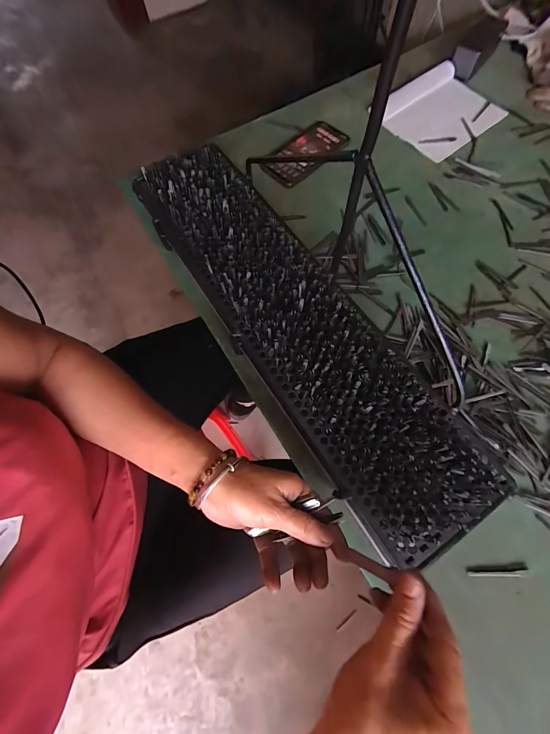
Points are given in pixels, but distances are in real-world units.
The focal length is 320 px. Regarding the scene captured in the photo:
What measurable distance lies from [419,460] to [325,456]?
0.09 meters

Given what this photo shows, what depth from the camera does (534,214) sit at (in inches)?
20.23

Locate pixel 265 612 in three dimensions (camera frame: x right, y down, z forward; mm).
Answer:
(-25, 661, 854)

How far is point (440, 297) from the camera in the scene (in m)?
0.46

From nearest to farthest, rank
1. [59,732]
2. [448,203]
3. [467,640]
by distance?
[467,640] → [448,203] → [59,732]

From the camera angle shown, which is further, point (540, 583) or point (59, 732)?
point (59, 732)

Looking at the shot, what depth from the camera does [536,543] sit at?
0.35 meters

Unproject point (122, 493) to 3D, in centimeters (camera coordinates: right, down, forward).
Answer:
(-16.5, 13.7, 34.4)

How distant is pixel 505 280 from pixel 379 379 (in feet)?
1.00

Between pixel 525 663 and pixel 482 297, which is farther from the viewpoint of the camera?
pixel 482 297

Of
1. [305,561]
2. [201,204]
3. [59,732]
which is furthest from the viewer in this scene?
[59,732]

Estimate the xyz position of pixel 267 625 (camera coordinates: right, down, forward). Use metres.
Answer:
(-0.020, 0.691, 0.847)

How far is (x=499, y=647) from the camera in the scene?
0.32 meters

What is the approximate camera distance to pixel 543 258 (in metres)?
0.48

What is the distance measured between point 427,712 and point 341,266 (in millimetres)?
457

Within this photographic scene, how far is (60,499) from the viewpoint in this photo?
0.794 ft

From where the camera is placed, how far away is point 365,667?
0.20m

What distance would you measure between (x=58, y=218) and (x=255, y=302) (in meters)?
1.61

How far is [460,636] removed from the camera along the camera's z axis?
31.4 centimetres

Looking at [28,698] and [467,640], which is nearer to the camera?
[28,698]

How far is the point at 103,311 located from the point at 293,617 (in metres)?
1.20

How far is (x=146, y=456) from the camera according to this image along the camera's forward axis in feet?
0.94

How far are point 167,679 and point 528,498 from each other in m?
0.95
